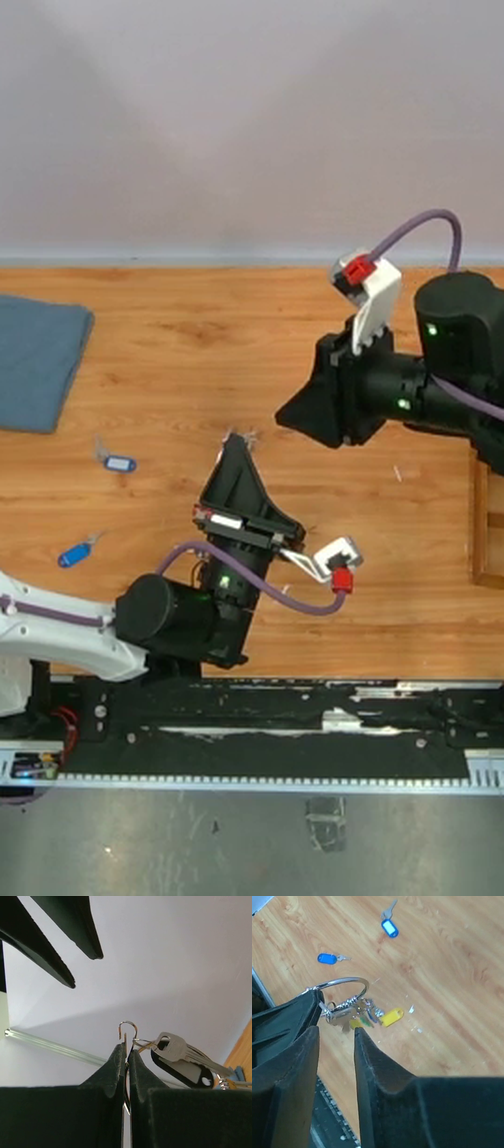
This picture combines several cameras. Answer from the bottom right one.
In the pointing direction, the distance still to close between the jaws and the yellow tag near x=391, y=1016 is 21.5 cm.
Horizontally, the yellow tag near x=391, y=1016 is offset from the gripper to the right.
